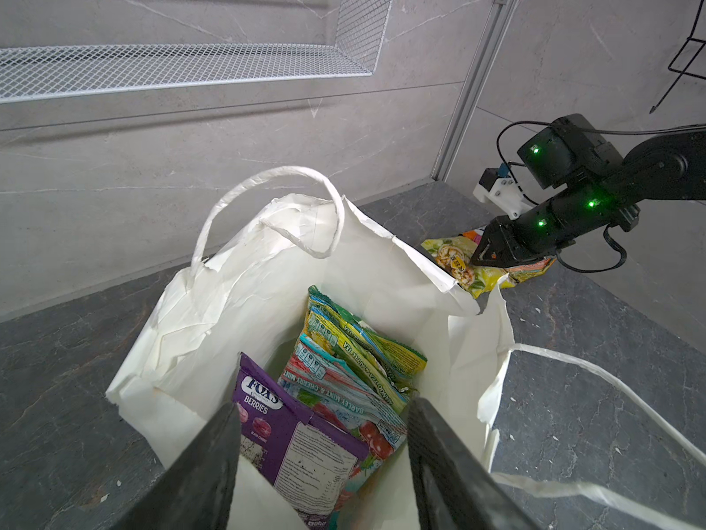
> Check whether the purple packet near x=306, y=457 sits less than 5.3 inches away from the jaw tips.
nope
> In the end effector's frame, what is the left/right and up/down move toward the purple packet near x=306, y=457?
left: 0.5 inches and down: 6.5 inches
